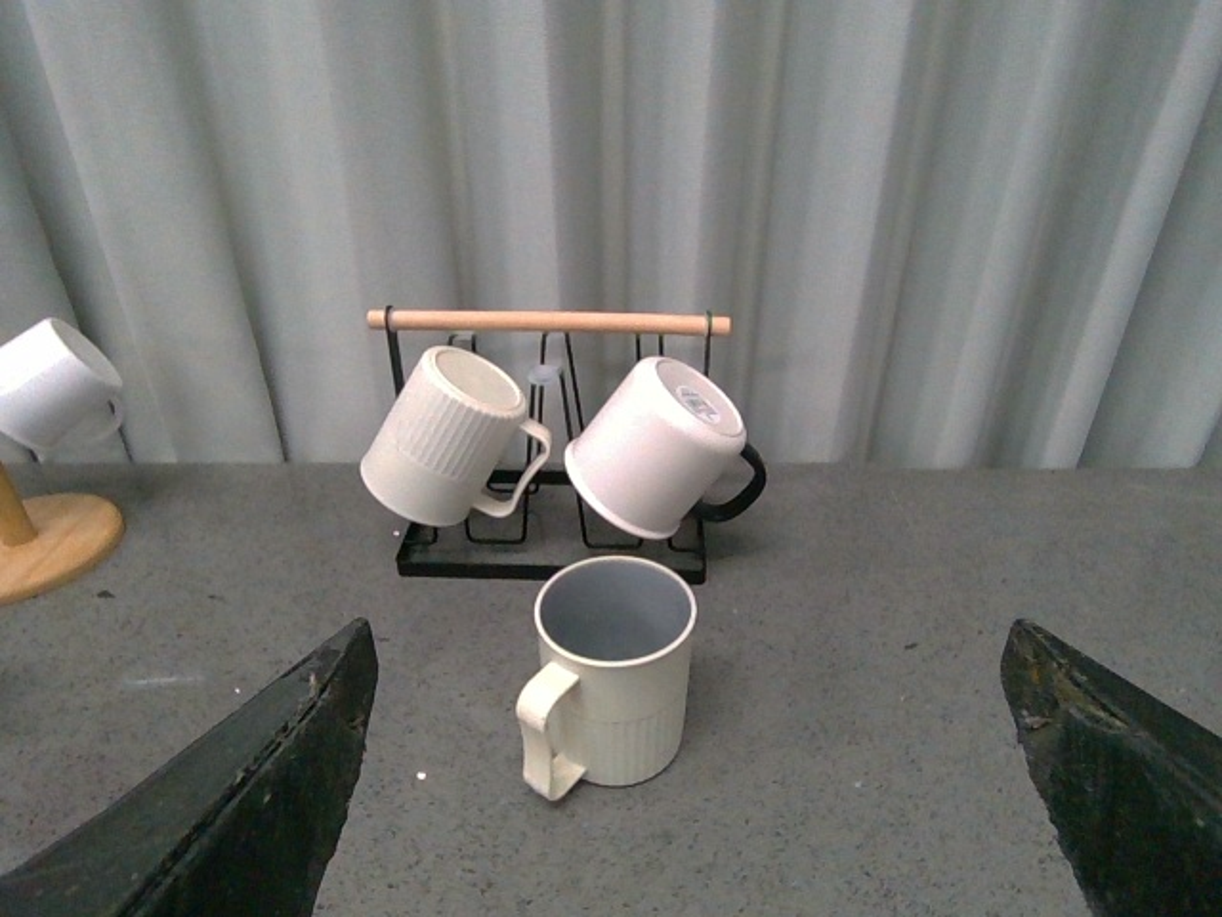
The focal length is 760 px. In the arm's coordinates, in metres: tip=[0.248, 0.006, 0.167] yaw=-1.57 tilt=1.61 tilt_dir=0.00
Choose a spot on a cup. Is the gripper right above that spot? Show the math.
Cup: at (604, 705)
Spot straight below the gripper: below the picture
Error right in the picture ~ -0.018 m
Error up in the picture ~ 0.195 m
Picture right, in the arm's axes = (cos(yaw), sin(yaw)) = (cos(-1.57), sin(-1.57)) = (0.001, -1.000)
Picture up, in the arm's axes = (-sin(yaw), cos(yaw)) = (1.000, 0.001)
Move = error right * picture right + error up * picture up = -0.018 * (0.001, -1.000) + 0.195 * (1.000, 0.001) = (0.195, 0.018) m
New position = tip + move = (0.248, 0.006) + (0.195, 0.018) = (0.443, 0.024) m
Distance to move = sqrt(0.195**2 + 0.018**2) = 0.196 m
Lined up (within 0.02 m)? 0.196 >= 0.02, so no
